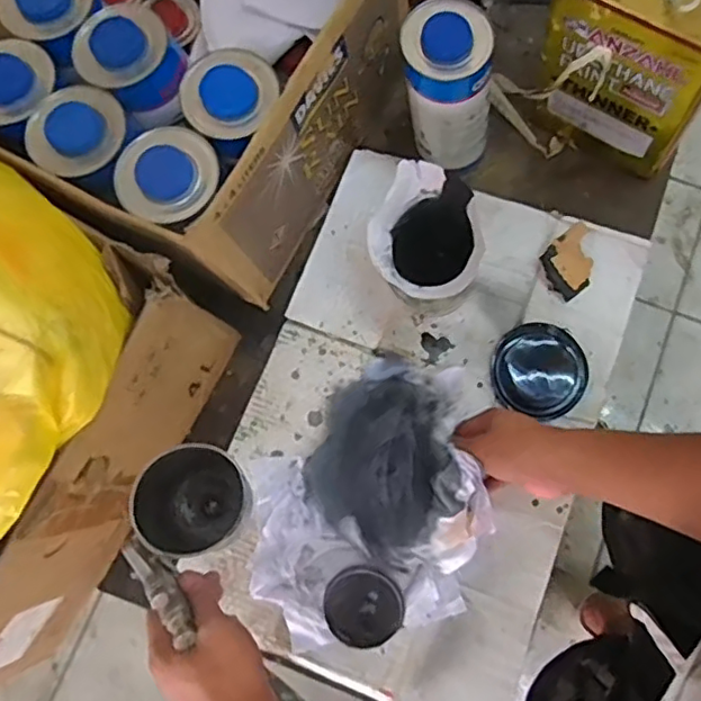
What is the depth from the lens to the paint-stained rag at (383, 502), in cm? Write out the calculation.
Opposite edges: (376, 356), (376, 648)
Actual size parallel to the image plane ≈ 28.0 cm
Size in the image = 648 - 356 = 292 px
Focal length ≈ 650 px
Depth = focal length * actual size / size in the image = 650 * 28.0 / 292 = 62.3 cm
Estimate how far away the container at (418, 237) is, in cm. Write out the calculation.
Opposite edges: (422, 160), (422, 313)
Actual size parallel to the image plane ≈ 15.5 cm
Size in the image = 313 - 160 = 153 px
Depth = focal length * actual size / size in the image = 650 * 15.5 / 153 = 65.8 cm
